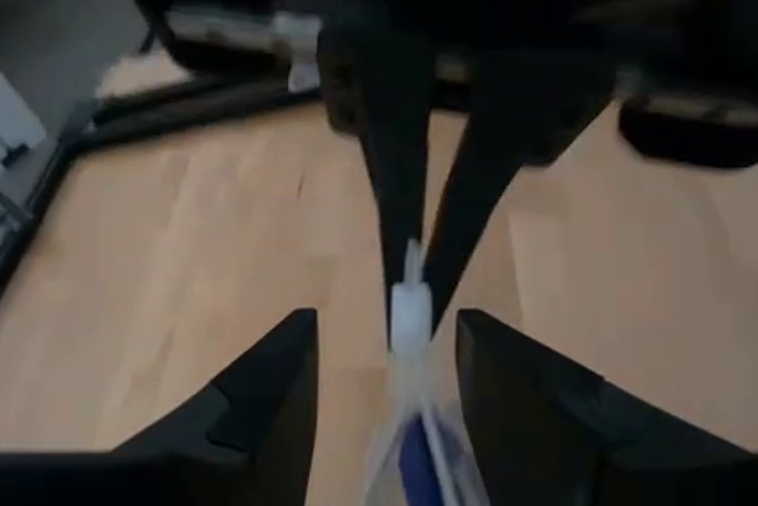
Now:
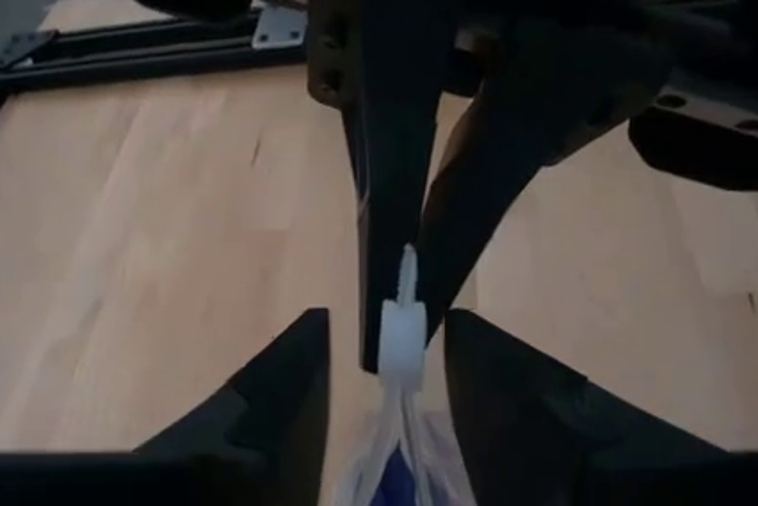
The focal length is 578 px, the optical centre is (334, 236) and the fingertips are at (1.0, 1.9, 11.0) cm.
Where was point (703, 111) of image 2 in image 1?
[674, 105]
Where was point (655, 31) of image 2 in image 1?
[611, 45]
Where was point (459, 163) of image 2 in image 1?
[456, 176]
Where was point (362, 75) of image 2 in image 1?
[365, 109]
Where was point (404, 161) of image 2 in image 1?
[404, 173]
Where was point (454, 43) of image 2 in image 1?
[436, 75]
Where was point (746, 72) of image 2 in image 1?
[700, 72]
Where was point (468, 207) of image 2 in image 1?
[466, 210]
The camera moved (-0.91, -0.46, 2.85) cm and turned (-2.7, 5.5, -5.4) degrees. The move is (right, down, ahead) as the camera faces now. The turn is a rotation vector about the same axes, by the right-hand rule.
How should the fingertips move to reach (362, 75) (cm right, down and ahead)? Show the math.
In image 1: (365, 109)
Lens distortion: small
With the camera's turn undone = (365, 109) rotated by (2.7, -5.5, 5.4) degrees = (323, 81)
Shift in x = 323 − 362 = -39 px
Pixels from centre = 323 − 334 = -11 px
Depth = (focal length × move right − pixels from centre × move ahead) ÷ shift = (578 × (-0.91) − (-11) × 2.85) ÷ (-39) = (-525.98 − (-31.35)) ÷ (-39) = -494.63 ÷ (-39) = 12.7 cm
Right of the camera = (x − centre x) × depth ÷ focal length = (362 − 334) × 12.7 ÷ 578 = 0.6 cm
Down from the camera = (y − centre y) × depth ÷ focal length = (75 − 236) × 12.7 ÷ 578 = -3.5 cm
From the fingertips = (right, down, depth) − fingertips = (0.6, -3.5, 12.7) − (1.0, 1.9, 11.0) = (-0.4, -5.4, 1.7) cm
Between the fingers? no
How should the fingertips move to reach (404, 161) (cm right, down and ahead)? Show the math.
In image 1: (404, 173)
Lens distortion: small
With the camera's turn undone = (404, 173) rotated by (2.7, -5.5, 5.4) degrees = (355, 150)
Shift in x = 355 − 404 = -49 px
Pixels from centre = 355 − 334 = 21 px
Depth = (focal length × move right − pixels from centre × move ahead) ÷ shift = (578 × (-0.91) − 21 × 2.85) ÷ (-49) = (-525.98 − 59.85) ÷ (-49) = -585.83 ÷ (-49) = 12.0 cm
Right of the camera = (x − centre x) × depth ÷ focal length = (404 − 334) × 12.0 ÷ 578 = 1.5 cm
Down from the camera = (y − centre y) × depth ÷ focal length = (161 − 236) × 12.0 ÷ 578 = -1.6 cm
From the fingertips = (right, down, depth) − fingertips = (1.5, -1.6, 12.0) − (1.0, 1.9, 11.0) = (0.5, -3.5, 1.0) cm
Between the fingers? no
